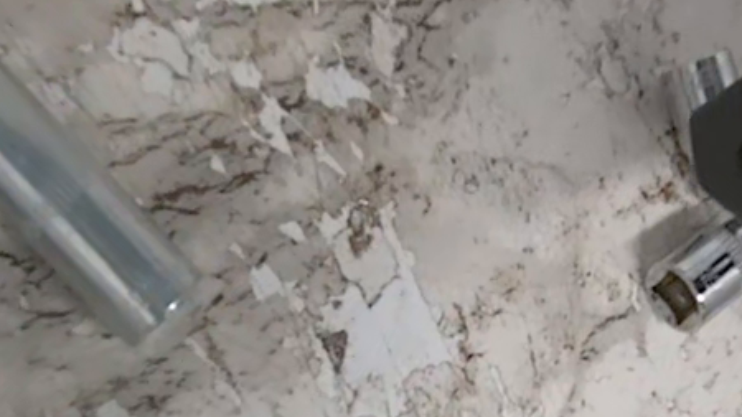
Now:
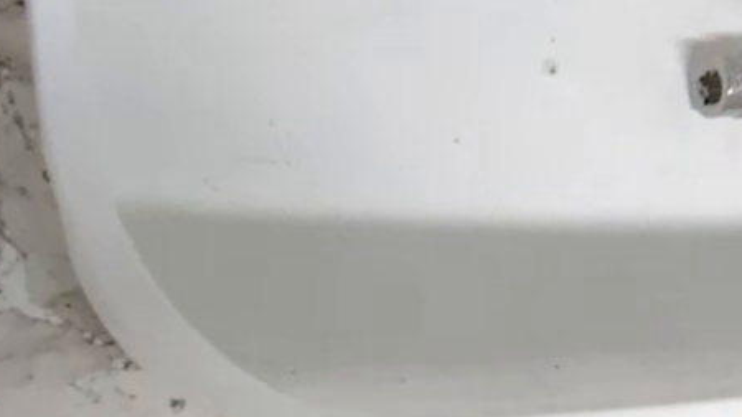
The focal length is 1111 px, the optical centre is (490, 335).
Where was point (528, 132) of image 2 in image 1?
out of view
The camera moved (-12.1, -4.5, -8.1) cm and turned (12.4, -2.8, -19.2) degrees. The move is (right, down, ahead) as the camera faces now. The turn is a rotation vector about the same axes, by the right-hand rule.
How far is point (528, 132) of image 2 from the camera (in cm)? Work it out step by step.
Same point in image 1: out of view, so can't triangulate
Depth ~ 25.8 cm
